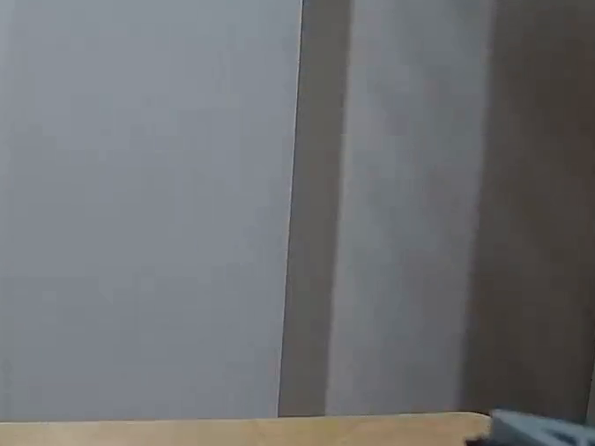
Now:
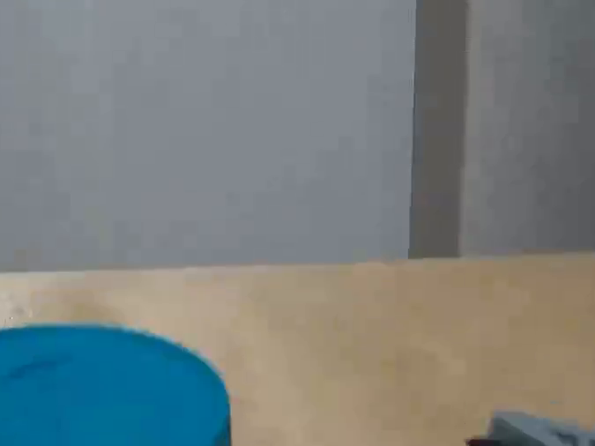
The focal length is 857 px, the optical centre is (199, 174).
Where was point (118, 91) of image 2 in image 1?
[17, 205]
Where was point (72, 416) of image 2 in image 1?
out of view
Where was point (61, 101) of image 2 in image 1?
out of view
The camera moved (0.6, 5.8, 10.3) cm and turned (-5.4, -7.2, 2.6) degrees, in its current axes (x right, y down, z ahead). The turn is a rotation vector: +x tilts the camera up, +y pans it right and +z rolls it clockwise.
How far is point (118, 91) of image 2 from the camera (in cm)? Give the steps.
In image 1: (17, 205)
Lens distortion: small
With the camera's turn undone = (17, 205) rotated by (5.4, 7.2, -2.6) degrees = (127, 130)
Disparity in y = 130 - 91 = 39 px
Pixels from centre = 130 - 174 = -44 px
Depth = (focal length * move down - pixels from centre * move ahead) / disparity = (857 * 5.8 - (-44) * 10.3) / 39 = (4970.6 - (-453.2)) / 39 = 5423.8 / 39 = 139.1 cm
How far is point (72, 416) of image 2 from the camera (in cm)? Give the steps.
In image 1: out of view, so can't triangulate
Depth ~ 15.2 cm
